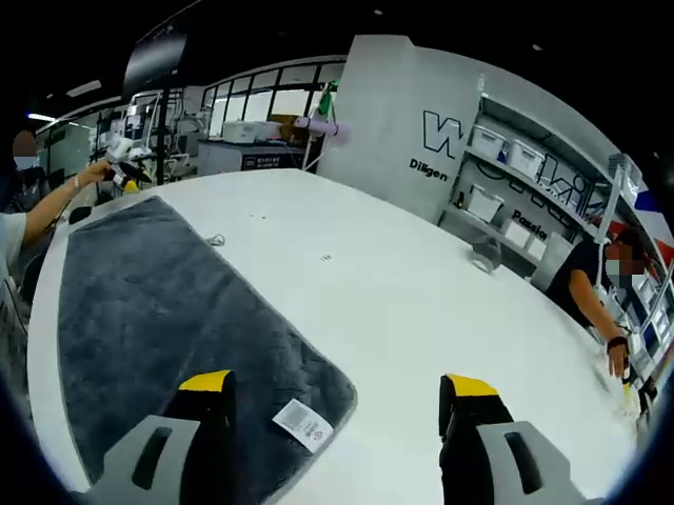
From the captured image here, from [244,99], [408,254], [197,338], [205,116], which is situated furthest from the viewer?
[244,99]

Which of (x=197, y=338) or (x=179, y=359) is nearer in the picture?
(x=179, y=359)

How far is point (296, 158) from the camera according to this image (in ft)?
7.99

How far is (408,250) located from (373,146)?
225.3 cm

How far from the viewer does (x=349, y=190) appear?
93.0 centimetres

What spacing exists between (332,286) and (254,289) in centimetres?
12.3

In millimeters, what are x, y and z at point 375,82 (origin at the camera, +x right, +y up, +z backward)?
(439, 2221, -1890)

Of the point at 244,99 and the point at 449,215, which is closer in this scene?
the point at 449,215

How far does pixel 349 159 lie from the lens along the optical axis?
2457 mm

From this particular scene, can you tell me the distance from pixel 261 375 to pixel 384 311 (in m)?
0.21

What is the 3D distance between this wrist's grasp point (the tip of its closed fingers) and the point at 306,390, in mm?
96

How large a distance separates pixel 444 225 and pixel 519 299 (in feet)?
6.16

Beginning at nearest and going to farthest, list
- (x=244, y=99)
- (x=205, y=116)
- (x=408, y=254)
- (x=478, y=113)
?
(x=408, y=254) < (x=478, y=113) < (x=205, y=116) < (x=244, y=99)

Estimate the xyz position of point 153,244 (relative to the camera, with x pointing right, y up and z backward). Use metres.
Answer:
(-0.348, 0.049, -0.309)

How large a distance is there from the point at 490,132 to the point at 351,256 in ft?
6.12

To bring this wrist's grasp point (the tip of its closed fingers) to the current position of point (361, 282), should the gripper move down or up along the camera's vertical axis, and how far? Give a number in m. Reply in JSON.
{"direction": "up", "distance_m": 0.034}

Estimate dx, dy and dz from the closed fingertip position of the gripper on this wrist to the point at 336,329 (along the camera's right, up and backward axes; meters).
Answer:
(-0.014, -0.022, -0.155)

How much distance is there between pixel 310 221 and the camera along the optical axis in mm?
551

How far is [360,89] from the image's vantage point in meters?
2.00

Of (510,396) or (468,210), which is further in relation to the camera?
(468,210)

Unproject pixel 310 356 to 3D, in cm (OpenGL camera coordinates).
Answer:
(-3.0, -9.3, -22.7)

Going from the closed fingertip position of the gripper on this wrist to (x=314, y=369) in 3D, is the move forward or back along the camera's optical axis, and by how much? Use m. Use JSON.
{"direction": "forward", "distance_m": 0.086}

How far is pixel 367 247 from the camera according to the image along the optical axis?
0.50 meters

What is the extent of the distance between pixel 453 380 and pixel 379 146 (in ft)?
8.79

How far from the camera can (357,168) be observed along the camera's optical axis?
2470mm

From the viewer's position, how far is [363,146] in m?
2.33

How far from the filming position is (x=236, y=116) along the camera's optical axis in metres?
3.99
